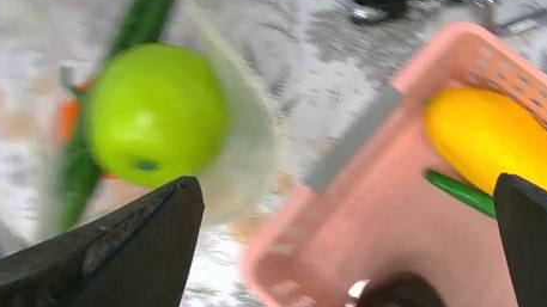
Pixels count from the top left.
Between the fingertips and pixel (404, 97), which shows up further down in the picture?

the fingertips

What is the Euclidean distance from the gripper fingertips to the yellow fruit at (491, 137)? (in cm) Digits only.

19.7

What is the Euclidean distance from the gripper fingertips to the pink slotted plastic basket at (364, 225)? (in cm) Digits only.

23.6

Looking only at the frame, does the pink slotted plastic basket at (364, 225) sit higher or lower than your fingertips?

lower

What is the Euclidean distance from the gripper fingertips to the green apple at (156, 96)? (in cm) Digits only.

15.8

